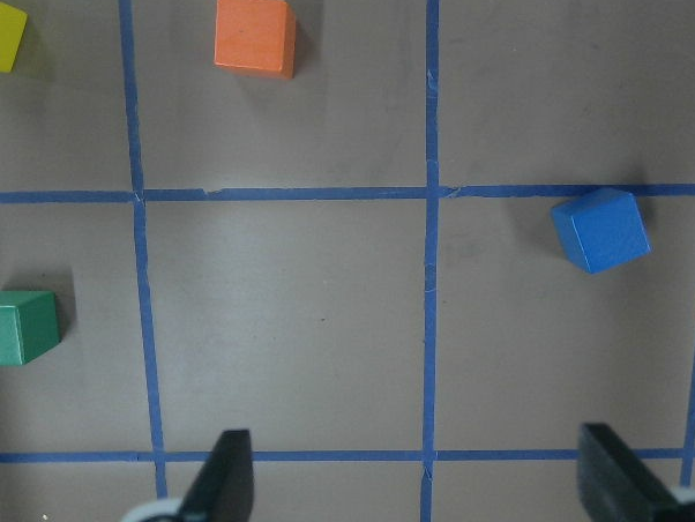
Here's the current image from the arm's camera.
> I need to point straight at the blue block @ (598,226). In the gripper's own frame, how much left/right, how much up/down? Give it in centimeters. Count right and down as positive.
15.6, -4.9
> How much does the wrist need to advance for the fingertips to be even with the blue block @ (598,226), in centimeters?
24.3
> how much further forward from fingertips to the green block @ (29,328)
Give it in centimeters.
26.5
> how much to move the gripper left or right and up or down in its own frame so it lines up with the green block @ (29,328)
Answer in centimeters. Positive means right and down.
-28.7, 3.3
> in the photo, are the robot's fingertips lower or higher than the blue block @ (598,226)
lower
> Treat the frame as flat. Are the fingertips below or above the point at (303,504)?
above
